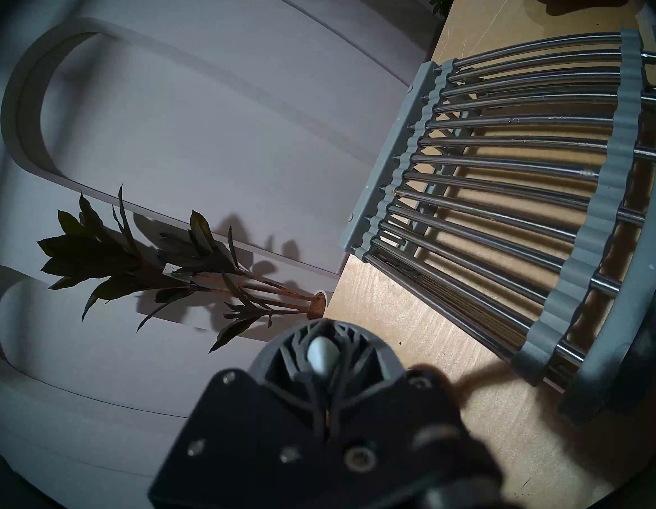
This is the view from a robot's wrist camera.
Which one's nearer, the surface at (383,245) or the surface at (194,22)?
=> surface at (383,245)
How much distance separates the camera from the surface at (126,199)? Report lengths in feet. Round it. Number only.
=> 4
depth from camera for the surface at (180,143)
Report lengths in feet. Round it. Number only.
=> 5
